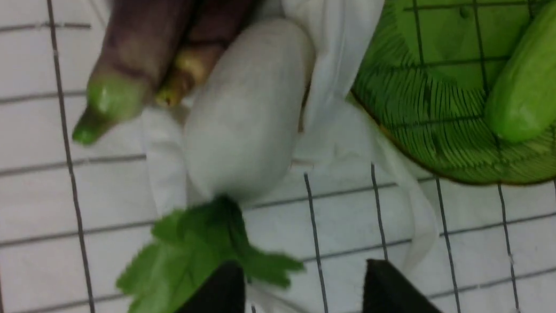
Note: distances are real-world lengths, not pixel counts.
Q1. How far is pixel 416,107 to pixel 21,211? Round it. Say it as you would aloud.
A1. Twenty-six centimetres.

Q2. Estimate how far from the lens pixel 493,294 is. Round it. Say it as you would aloud.
A2. Thirty-four centimetres.

Q3. Where along the depth axis is pixel 433,246, counting from the camera? Round it. Say it as you would aloud.
A3. Thirty-three centimetres.

Q4. What's the depth to pixel 352,275? Round it. Say it as you would aloud.
A4. Thirty-two centimetres.

